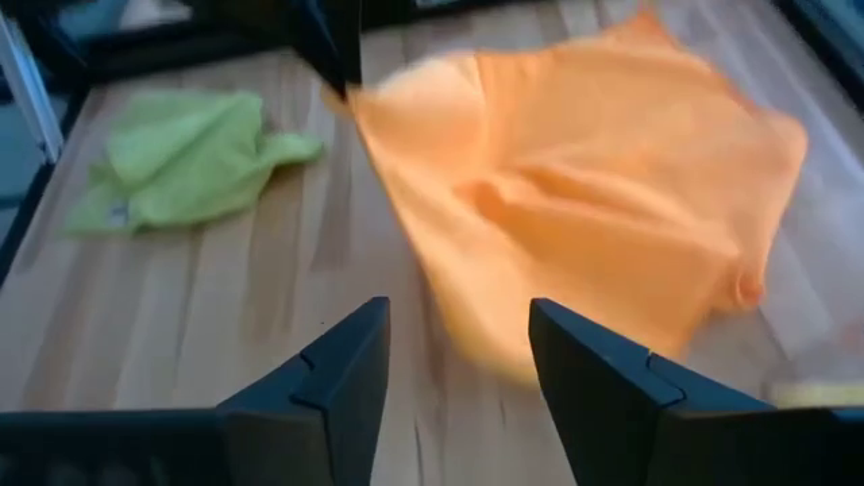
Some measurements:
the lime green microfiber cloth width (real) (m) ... 0.216
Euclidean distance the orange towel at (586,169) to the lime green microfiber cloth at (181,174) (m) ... 0.339
